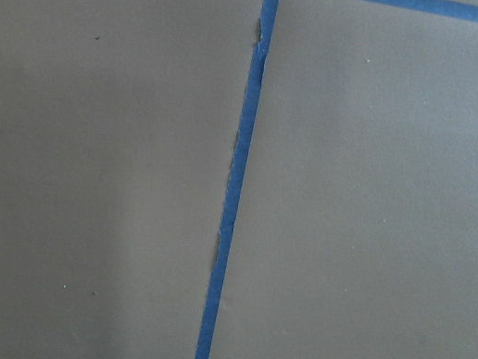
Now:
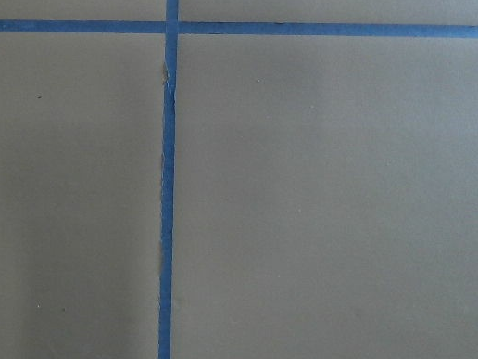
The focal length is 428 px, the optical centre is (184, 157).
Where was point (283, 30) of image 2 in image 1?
[410, 3]
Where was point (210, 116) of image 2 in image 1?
[303, 95]
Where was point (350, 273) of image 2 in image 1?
[425, 297]
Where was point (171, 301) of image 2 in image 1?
[219, 301]
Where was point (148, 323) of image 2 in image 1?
[189, 321]
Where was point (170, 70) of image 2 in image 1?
[265, 31]
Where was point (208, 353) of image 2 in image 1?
out of view
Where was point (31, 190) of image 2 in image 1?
[72, 151]
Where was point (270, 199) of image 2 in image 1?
[354, 204]
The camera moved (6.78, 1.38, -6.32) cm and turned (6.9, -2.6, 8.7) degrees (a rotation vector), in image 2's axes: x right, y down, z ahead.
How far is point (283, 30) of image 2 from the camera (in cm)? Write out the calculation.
In image 1: (410, 3)
Lens distortion: small
Without the rotation = (410, 3) rotated by (-6.9, 2.6, -8.7) degrees = (404, 23)
Disparity in x = 404 - 283 = 121 px
Pixels from centre = 404 - 184 = 220 px
Depth = (focal length * move right - pixels from centre * move ahead) / disparity = (428 * 6.78 - 220 * (-6.32)) / 121 = (2901.84 - (-1390.4)) / 121 = 4292.24 / 121 = 35.5 cm
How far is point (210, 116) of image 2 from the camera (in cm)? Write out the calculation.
In image 1: (303, 95)
Lens distortion: small
Without the rotation = (303, 95) rotated by (-6.9, 2.6, -8.7) degrees = (316, 128)
Disparity in x = 316 - 210 = 106 px
Pixels from centre = 316 - 184 = 132 px
Depth = (focal length * move right - pixels from centre * move ahead) / disparity = (428 * 6.78 - 132 * (-6.32)) / 106 = (2901.84 - (-834.24)) / 106 = 3736.08 / 106 = 35.2 cm
